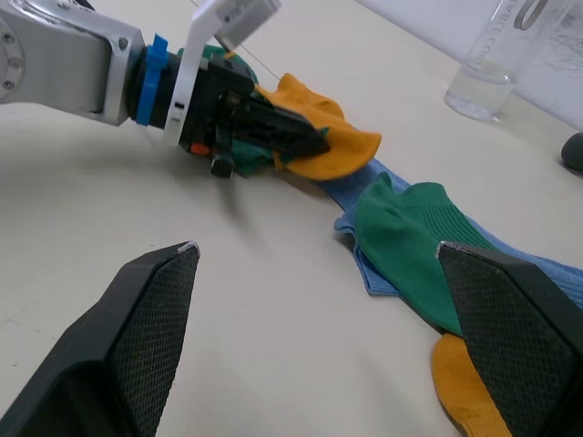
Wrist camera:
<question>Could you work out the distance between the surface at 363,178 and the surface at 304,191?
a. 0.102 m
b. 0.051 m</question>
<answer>b</answer>
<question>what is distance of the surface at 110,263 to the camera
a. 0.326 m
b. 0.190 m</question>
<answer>b</answer>
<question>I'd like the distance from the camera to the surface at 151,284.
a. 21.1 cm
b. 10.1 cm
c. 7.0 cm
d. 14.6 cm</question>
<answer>c</answer>
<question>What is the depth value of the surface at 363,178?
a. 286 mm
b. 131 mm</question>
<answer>a</answer>
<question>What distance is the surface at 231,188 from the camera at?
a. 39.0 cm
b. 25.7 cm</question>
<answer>b</answer>
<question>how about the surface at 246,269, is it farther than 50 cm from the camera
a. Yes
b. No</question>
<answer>b</answer>
